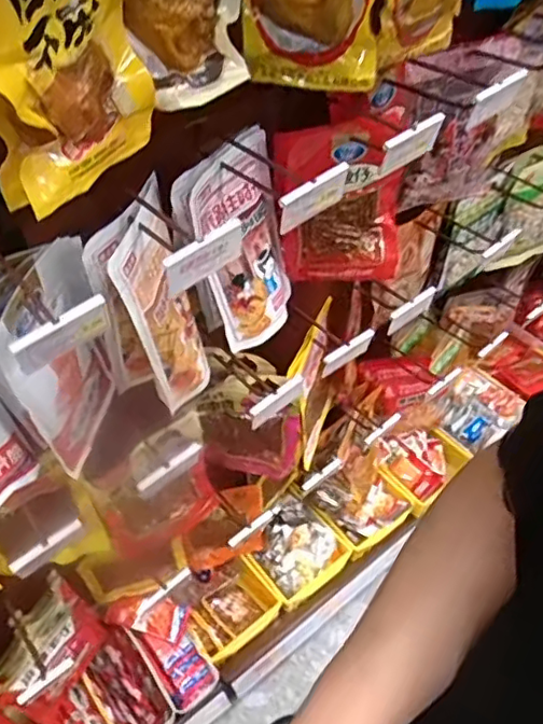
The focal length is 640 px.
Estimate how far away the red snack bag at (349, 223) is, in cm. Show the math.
Edge pixels: (350, 118), (349, 281)
True size ≈ 20.4 cm
Apparent size = √((350 − 349)² + (281 − 118)²) = 163 px
Distance = focal length × true size / apparent size = 640 × 20.4 / 163 = 80.1 cm
